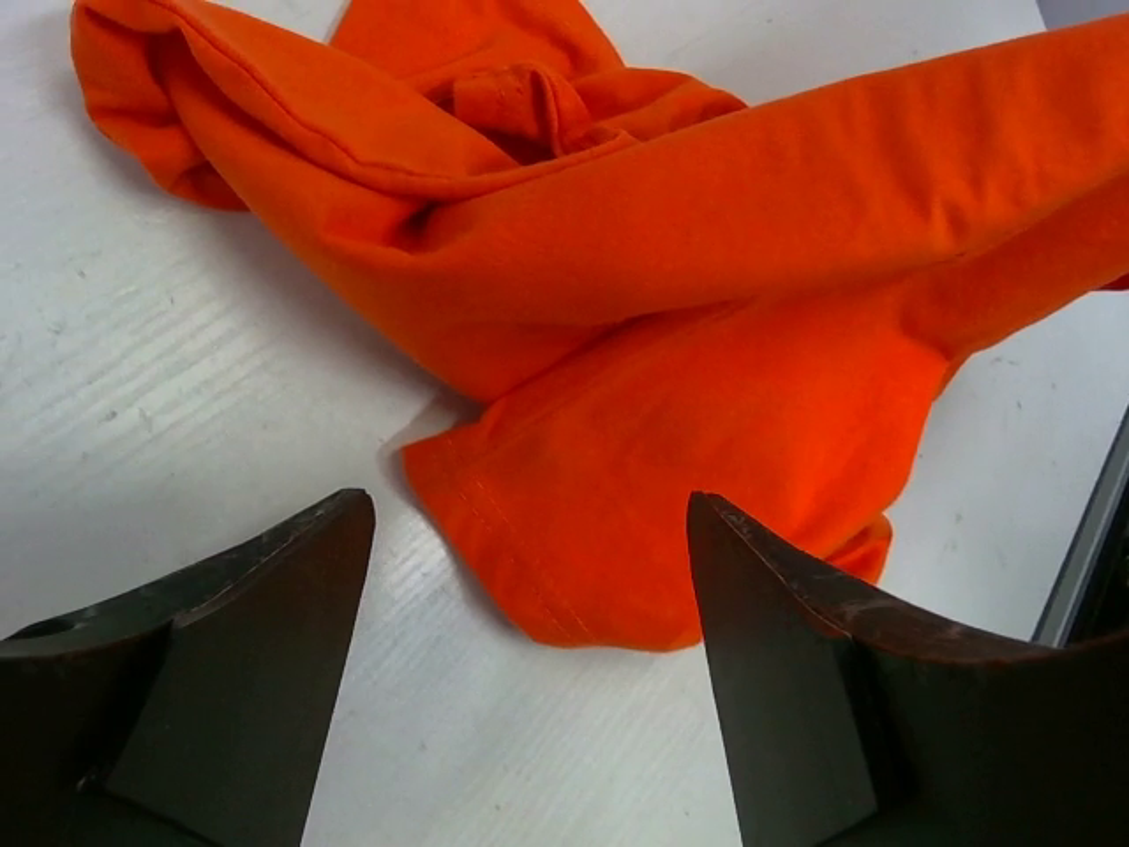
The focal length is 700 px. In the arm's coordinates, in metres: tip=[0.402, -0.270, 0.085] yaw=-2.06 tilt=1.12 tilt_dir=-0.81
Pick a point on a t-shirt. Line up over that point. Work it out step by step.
T-shirt: at (706, 300)
Going straight down, the gripper lands at: (413, 512)
Offset right in the picture ≈ 0.051 m
Offset up in the picture ≈ 0.054 m
Picture right, in the arm's axes = (cos(yaw), sin(yaw)) = (cos(-2.06), sin(-2.06)) = (-0.470, -0.883)
Picture up, in the arm's axes = (-sin(yaw), cos(yaw)) = (0.883, -0.470)
Move = offset right * picture right + offset up * picture up = 0.051 * (-0.470, -0.883) + 0.054 * (0.883, -0.470) = (0.024, -0.070) m
Goal = tip + move = (0.402, -0.270) + (0.024, -0.070) = (0.426, -0.340) m
Length of the move = sqrt(0.024^2 + (-0.070)^2) = 0.074 m
Lined up before moving (within 0.02 m)? 0.074 >= 0.02, so no
